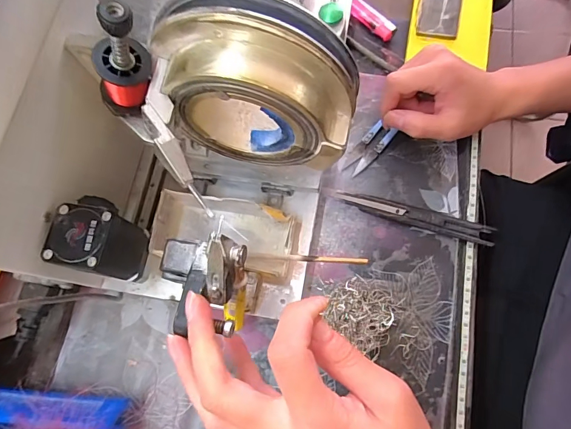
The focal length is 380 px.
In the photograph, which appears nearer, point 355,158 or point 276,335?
point 276,335

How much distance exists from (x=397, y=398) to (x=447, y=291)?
6.53 inches

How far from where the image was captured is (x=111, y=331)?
0.354 meters

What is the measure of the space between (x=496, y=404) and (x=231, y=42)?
43.5 centimetres

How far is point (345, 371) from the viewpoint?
196 mm

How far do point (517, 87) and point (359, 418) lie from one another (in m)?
0.312

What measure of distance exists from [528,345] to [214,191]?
14.39 inches

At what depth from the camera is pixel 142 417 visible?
0.330m

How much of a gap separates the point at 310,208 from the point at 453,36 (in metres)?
0.239

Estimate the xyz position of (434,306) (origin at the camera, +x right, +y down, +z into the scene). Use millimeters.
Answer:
(131, 81, 328)

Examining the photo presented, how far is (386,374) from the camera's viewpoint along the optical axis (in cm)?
20.0

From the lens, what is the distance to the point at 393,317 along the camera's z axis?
32.7 cm

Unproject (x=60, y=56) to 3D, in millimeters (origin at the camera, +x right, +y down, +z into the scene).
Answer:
(-149, -105, 267)

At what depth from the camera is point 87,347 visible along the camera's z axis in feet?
1.158

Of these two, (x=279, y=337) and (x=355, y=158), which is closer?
(x=279, y=337)

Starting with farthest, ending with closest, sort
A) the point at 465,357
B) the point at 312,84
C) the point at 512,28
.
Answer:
the point at 512,28 → the point at 465,357 → the point at 312,84

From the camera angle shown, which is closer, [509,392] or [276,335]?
[276,335]

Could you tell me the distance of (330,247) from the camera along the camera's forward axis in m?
0.354

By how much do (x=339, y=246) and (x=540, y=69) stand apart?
248mm

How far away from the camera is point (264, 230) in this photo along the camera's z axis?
0.340 m

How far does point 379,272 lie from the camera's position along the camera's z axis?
0.342m

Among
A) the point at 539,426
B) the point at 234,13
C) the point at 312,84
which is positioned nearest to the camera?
the point at 234,13

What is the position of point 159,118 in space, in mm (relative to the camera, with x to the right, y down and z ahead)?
(-66, -50, 207)
